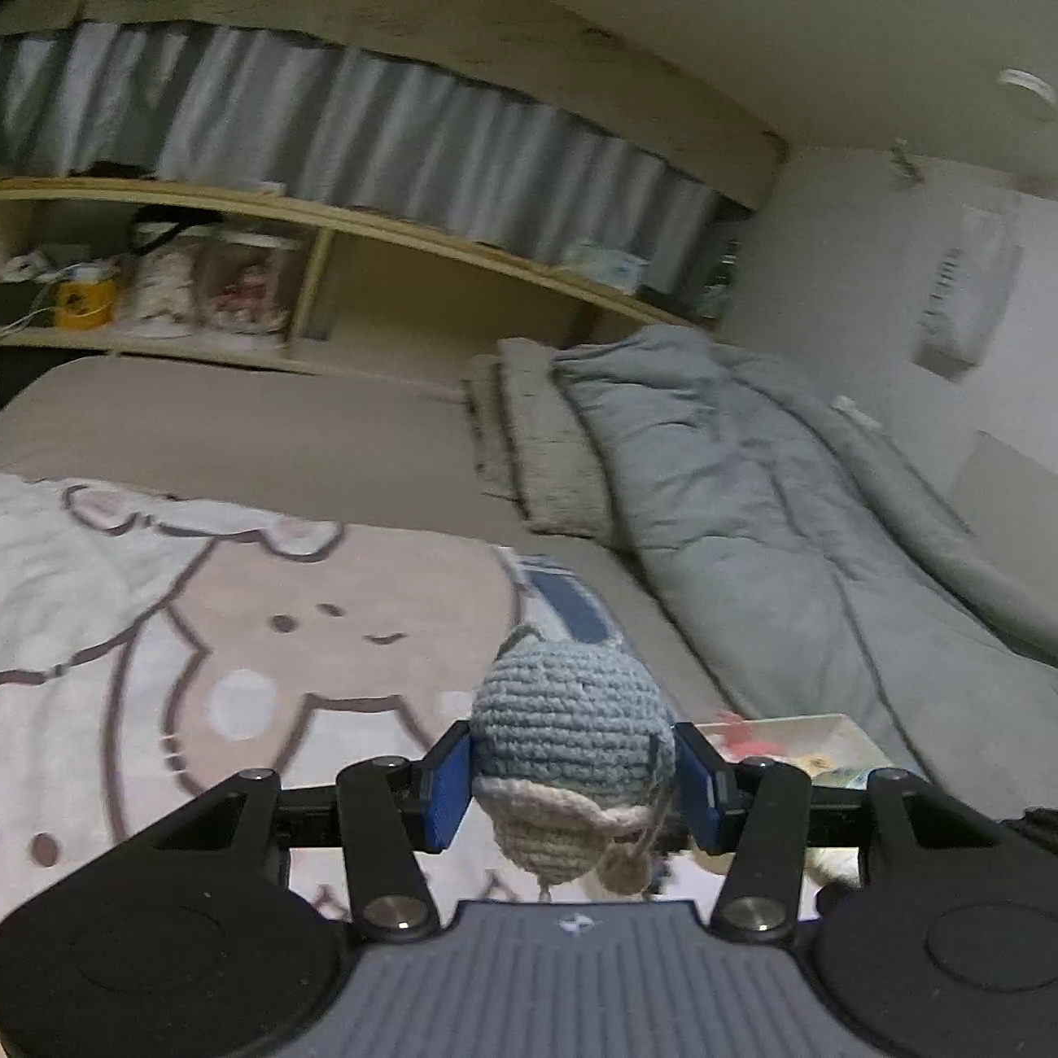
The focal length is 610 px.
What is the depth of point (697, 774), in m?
0.114
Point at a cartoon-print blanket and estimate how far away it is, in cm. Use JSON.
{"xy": [121, 648], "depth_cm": 34.2}
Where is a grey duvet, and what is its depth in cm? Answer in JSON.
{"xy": [822, 582], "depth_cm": 68.1}
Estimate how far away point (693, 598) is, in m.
0.699
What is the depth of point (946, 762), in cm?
46.8
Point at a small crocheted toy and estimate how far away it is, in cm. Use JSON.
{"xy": [574, 744], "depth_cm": 12.9}
